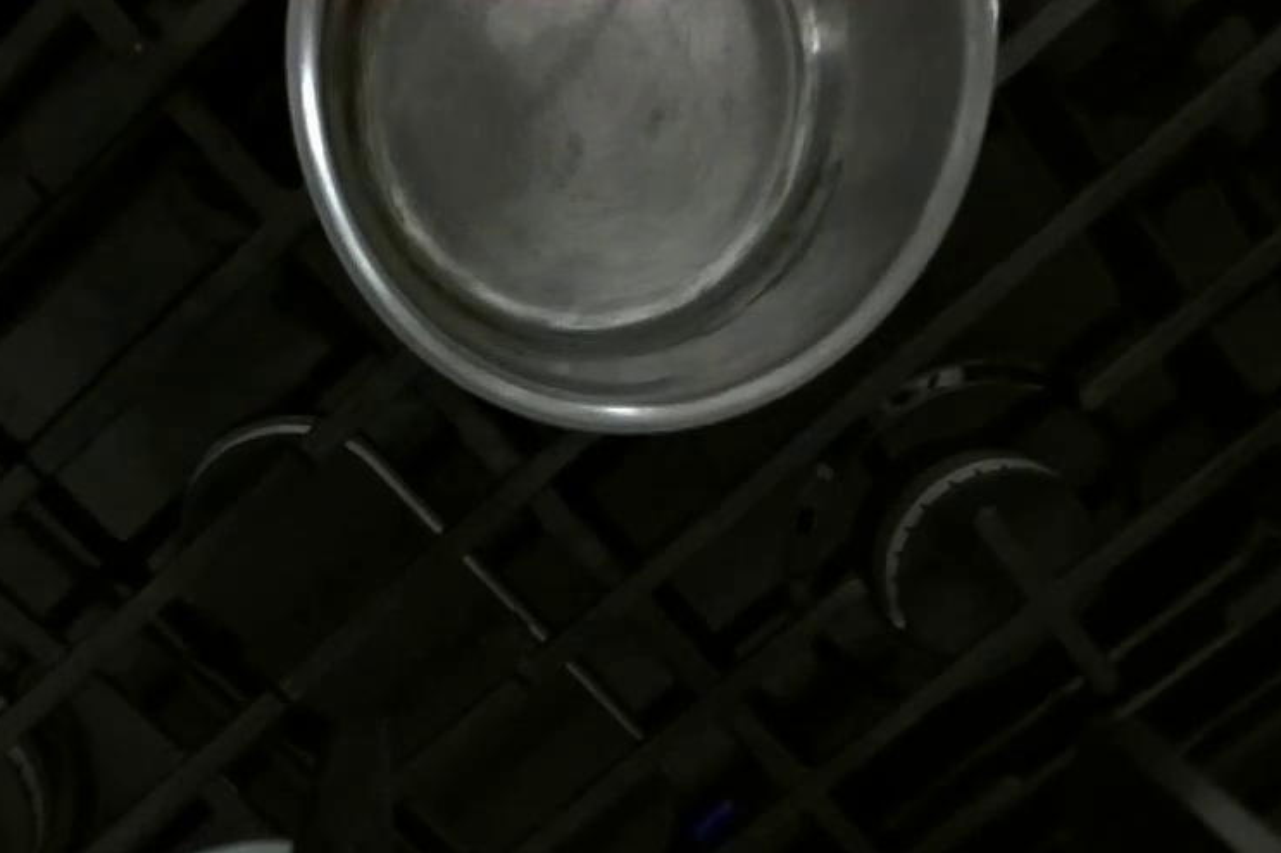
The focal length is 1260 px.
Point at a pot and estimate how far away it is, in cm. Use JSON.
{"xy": [590, 159], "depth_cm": 35.2}
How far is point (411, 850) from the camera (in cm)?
47.2
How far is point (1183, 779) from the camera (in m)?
0.136
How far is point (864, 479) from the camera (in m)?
0.467
